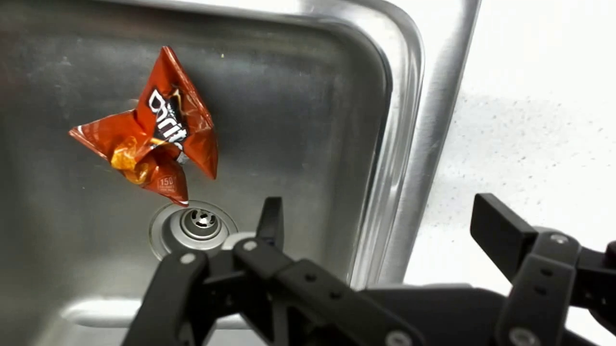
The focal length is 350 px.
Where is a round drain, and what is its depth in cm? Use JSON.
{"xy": [195, 227], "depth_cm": 45.7}
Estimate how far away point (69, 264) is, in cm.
46.1
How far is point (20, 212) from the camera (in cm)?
40.0
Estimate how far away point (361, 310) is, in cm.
7.8
